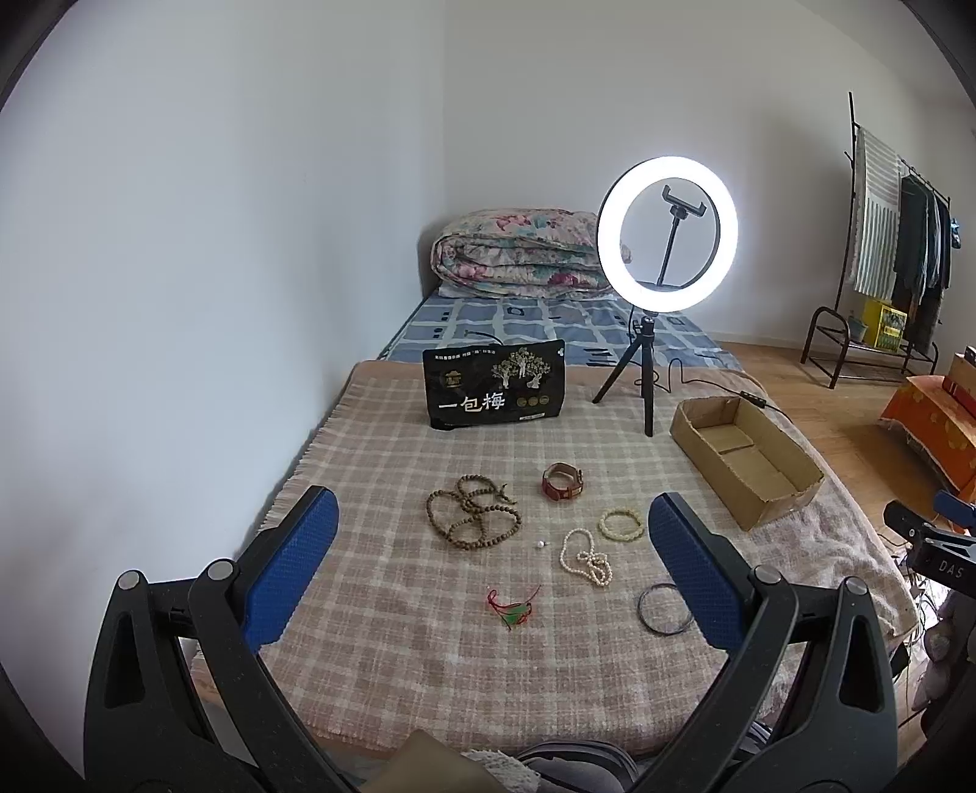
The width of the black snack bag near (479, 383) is 5.4in.
